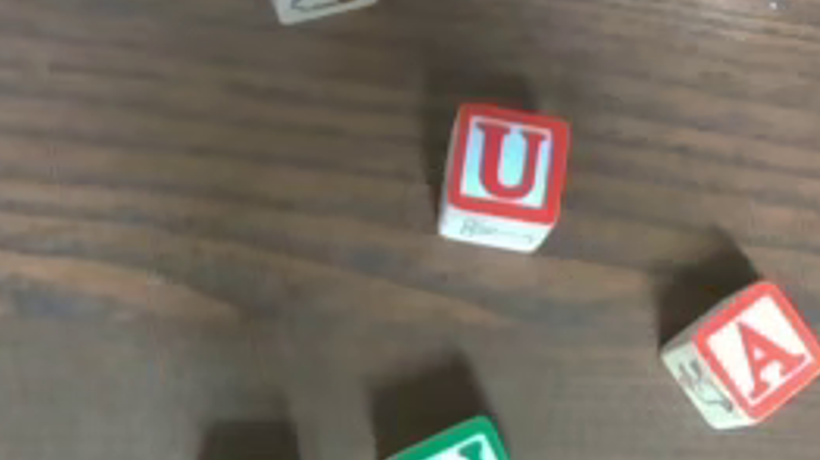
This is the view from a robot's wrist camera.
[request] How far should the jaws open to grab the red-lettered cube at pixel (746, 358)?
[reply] The red-lettered cube at pixel (746, 358): about 4 centimetres.
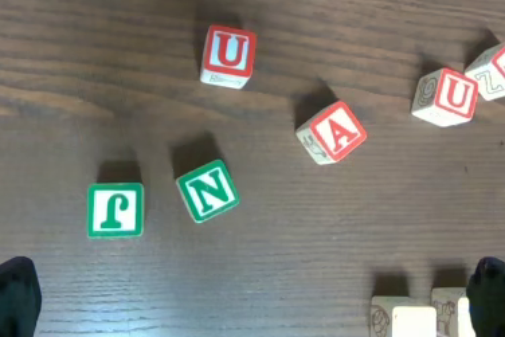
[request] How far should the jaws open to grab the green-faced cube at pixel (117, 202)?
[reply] The green-faced cube at pixel (117, 202): about 3 centimetres.
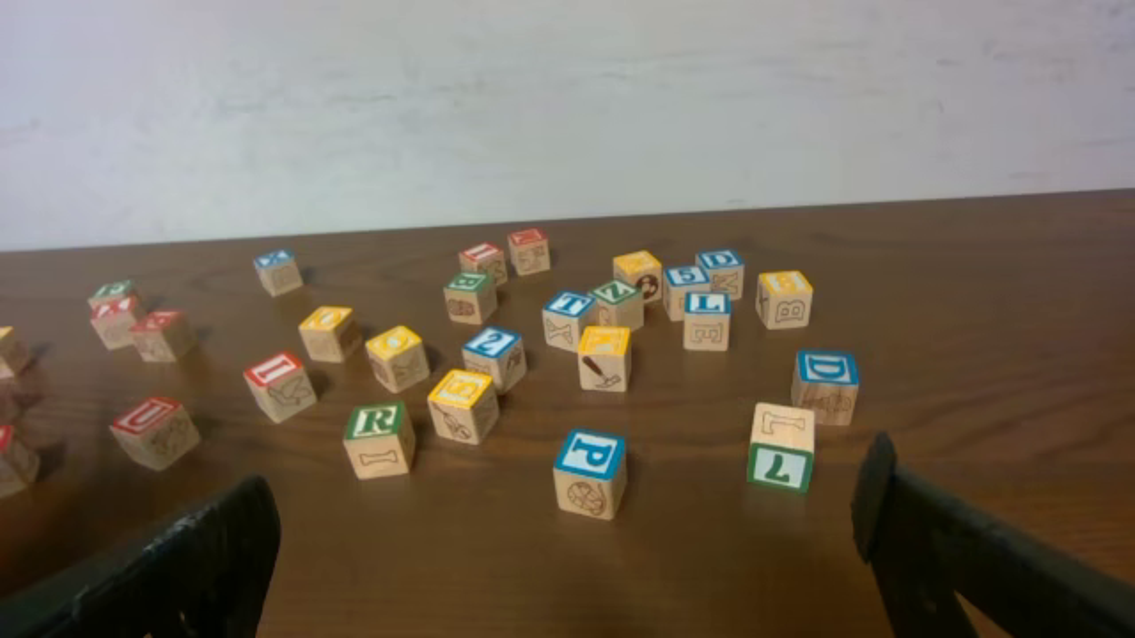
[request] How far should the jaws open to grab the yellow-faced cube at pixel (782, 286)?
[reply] The yellow-faced cube at pixel (782, 286): about 4 centimetres.
